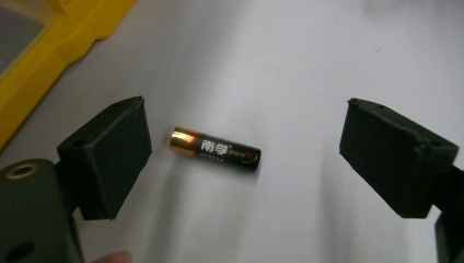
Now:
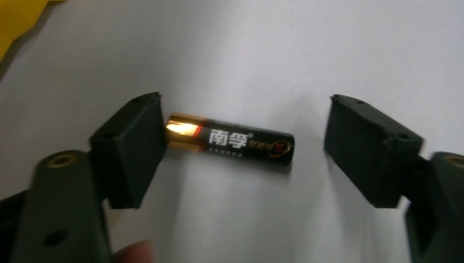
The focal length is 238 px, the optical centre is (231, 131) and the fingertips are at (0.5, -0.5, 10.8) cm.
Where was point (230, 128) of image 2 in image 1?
[216, 140]
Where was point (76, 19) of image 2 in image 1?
[110, 53]
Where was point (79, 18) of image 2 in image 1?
[113, 53]
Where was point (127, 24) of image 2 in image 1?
[148, 60]
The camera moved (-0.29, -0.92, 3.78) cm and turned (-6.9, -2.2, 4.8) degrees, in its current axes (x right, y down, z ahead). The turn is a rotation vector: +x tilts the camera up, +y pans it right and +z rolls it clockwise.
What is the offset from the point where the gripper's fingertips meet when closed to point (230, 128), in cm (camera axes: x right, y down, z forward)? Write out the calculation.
Match in image 1: (216, 140)
Lens distortion: small
Without the rotation = (216, 140) rotated by (6.9, 2.2, -4.8) degrees = (225, 112)
Shift in y = 112 - 128 = -16 px
Pixels from centre = 112 - 131 = -19 px
Depth = (focal length · move down - pixels from centre · move ahead) / shift = (238 · (-0.92) - (-19) · 3.78) / (-16) = (-218.96 - (-71.82)) / (-16) = -147.14 / (-16) = 9.2 cm
Right of the camera = (x - centre x) · depth / focal length = (230 - 231) · 9.2 / 238 = 0.0 cm
Down from the camera = (y - centre y) · depth / focal length = (128 - 131) · 9.2 / 238 = -0.1 cm
Offset = (right, down, depth) - fingertips = (0.0, -0.1, 9.2) - (0.5, -0.5, 10.8) = (-0.5, 0.4, -1.6) cm
Between the fingers? yes
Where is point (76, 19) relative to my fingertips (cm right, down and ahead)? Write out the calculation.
Match in image 1: (110, 53)
Lens distortion: small
Without the rotation = (110, 53) rotated by (6.9, 2.2, -4.8) degrees = (109, 32)
Shift in x = 109 - 76 = 33 px
Pixels from centre = 109 - 231 = -122 px
Depth = (focal length · move right - pixels from centre · move ahead) / shift = (238 · (-0.29) - (-122) · 3.78) / 33 = (-69.02 - (-461.16)) / 33 = 392.14 / 33 = 11.9 cm
Right of the camera ≈ -7.9 cm
Down from the camera ≈ -5.7 cm
Offset = (right, down, depth) - fingertips = (-7.9, -5.7, 11.9) - (0.5, -0.5, 10.8) = (-8.4, -5.2, 1.1) cm
Between the fingers? no
